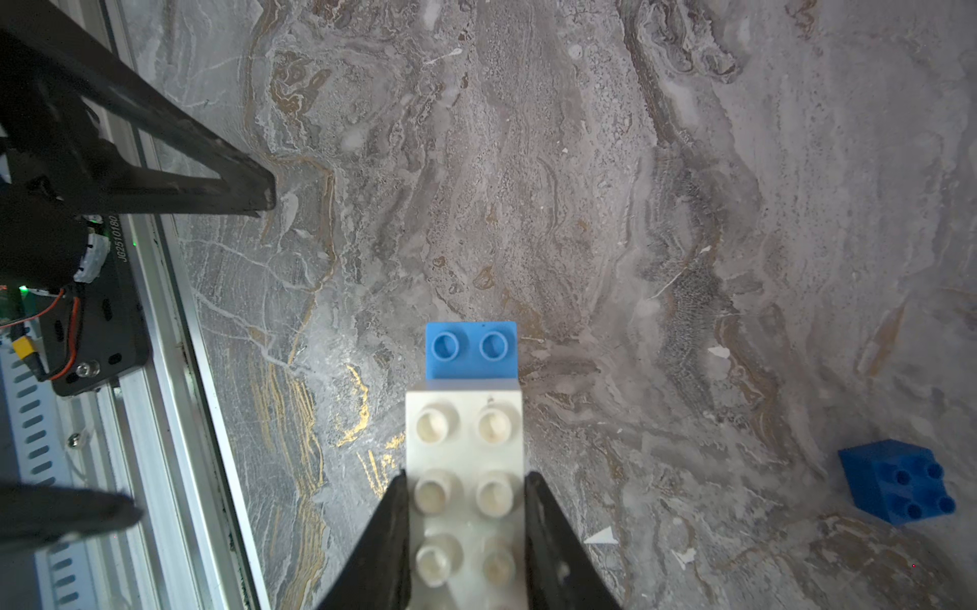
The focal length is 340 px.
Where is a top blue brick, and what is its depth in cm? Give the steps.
Pixel: (469, 350)
Endpoints: (425, 351), (517, 350)
Apparent size = sqrt((517 - 425)^2 + (351 - 350)^2) = 92 px
Real size ≈ 2.9 cm
Distance from the camera = focal length * real size / apparent size = 340 * 2.9 / 92 = 10.7 cm
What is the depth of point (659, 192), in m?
0.230
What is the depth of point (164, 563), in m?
0.237
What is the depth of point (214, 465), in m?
0.243
